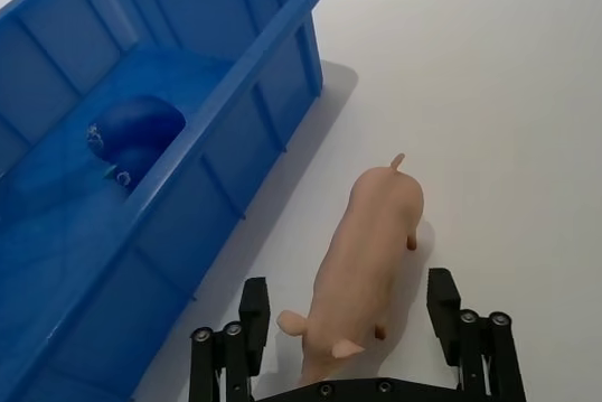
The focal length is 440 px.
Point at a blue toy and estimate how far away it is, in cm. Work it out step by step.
Position in the image: (129, 137)
Edge pixels: (108, 161), (159, 99)
Apparent size = √((159 - 108)² + (161 - 99)²) = 80 px
Real size ≈ 4.2 cm
Distance from the camera = focal length × real size / apparent size = 440 × 4.2 / 80 = 23.1 cm
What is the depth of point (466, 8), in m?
0.313
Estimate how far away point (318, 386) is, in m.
0.113
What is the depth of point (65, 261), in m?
0.229
